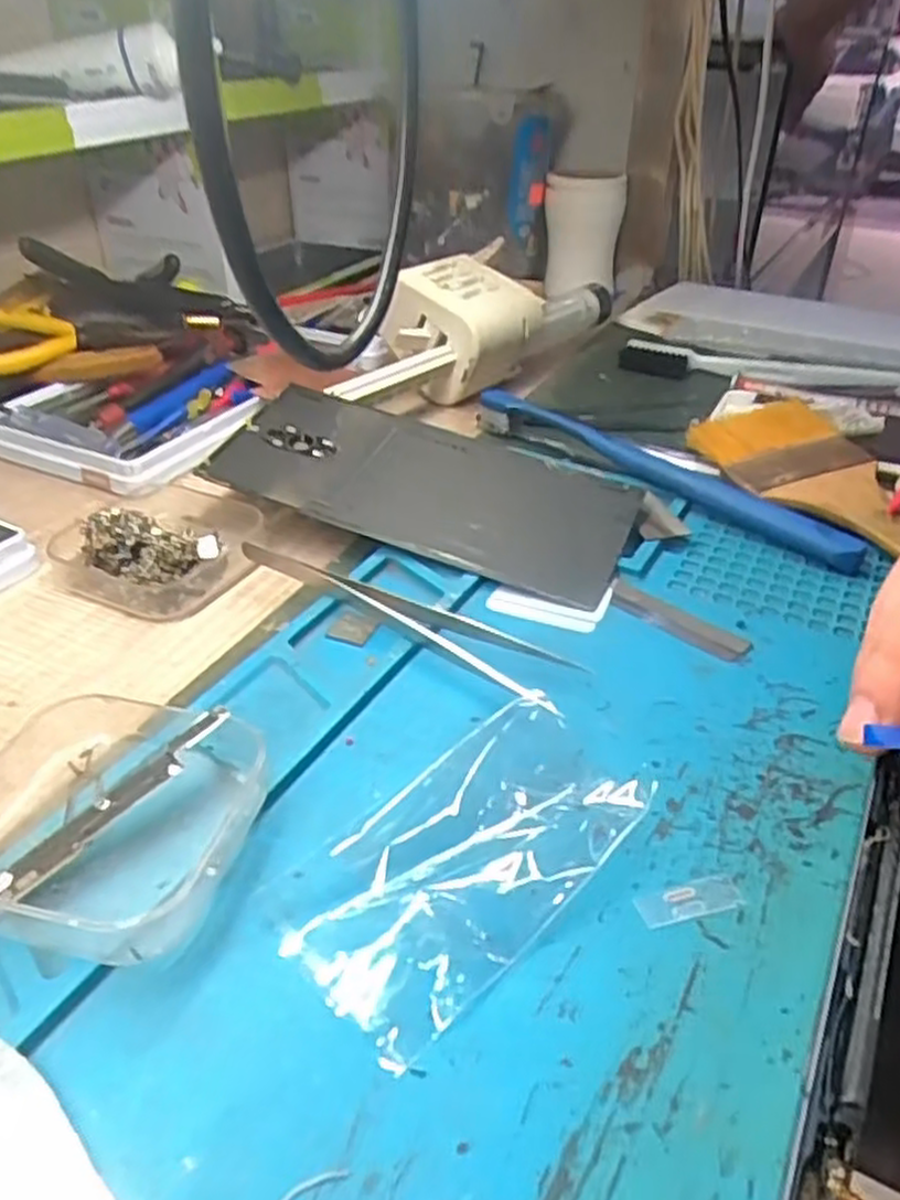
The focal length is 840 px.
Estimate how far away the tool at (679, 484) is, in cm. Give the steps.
Edge pixels: (481, 396), (864, 562)
Real size across the line of sight: about 17.5 cm
Apparent size = sqrt((864 - 481)^2 + (562 - 396)^2) = 417 px
Depth = focal length * real size / apparent size = 840 * 17.5 / 417 = 35.3 cm
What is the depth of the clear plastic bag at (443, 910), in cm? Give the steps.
Edge pixels: (581, 743), (323, 1001)
Real size across the line of sight: about 8.7 cm
Apparent size = sqrt((581 - 323)^2 + (1001 - 743)^2) = 365 px
Depth = focal length * real size / apparent size = 840 * 8.7 / 365 = 20.0 cm
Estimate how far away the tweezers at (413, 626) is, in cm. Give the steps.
Edge pixels: (244, 555), (545, 696)
Real size across the line of sight: about 10.8 cm
Apparent size = sqrt((545 - 244)^2 + (696 - 555)^2) = 332 px
Depth = focal length * real size / apparent size = 840 * 10.8 / 332 = 27.3 cm
